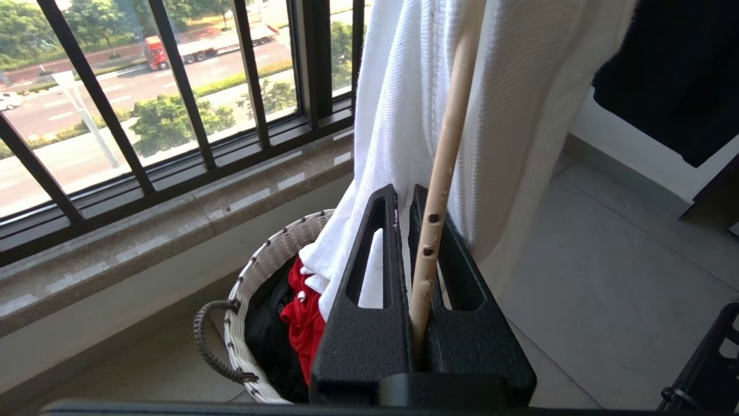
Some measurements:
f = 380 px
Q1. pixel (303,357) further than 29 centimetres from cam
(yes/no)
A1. yes

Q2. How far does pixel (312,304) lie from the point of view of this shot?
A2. About 62.7 centimetres.

